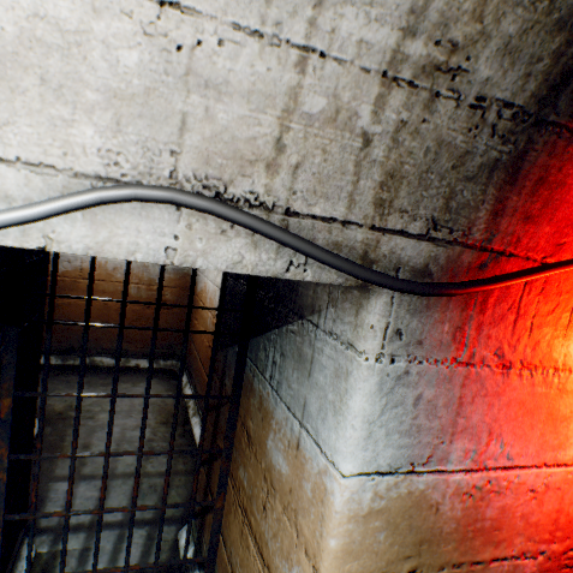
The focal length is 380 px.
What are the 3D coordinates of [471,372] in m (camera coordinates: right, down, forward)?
(0.54, 0.25, 1.18)

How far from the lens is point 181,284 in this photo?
18.8ft

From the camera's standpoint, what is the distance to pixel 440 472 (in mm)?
1202

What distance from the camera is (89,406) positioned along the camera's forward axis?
428 cm

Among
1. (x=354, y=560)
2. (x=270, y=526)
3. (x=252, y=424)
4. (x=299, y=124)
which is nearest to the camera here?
(x=299, y=124)

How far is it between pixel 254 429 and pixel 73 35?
1.59 m

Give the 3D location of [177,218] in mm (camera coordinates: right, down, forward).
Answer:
(-232, -144, 788)

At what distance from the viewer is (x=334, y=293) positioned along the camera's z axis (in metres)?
1.22

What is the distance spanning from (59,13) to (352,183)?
0.64 m

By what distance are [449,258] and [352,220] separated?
1.05ft

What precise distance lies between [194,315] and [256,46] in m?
4.96

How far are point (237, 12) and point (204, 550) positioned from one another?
273 centimetres

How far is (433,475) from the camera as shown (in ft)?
3.91

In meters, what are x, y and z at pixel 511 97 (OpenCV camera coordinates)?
(0.51, -0.43, 0.92)

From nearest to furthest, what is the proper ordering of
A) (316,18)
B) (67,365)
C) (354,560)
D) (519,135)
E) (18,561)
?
(316,18)
(519,135)
(354,560)
(18,561)
(67,365)

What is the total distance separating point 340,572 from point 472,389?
2.13 ft

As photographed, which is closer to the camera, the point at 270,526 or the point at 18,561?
the point at 270,526

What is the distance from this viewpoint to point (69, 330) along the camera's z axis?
525cm

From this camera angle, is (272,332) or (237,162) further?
(272,332)

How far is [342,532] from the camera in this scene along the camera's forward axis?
1105 mm

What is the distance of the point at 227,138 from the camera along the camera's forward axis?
77 centimetres

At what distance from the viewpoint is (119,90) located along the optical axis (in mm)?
675

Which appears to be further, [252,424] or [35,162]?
[252,424]
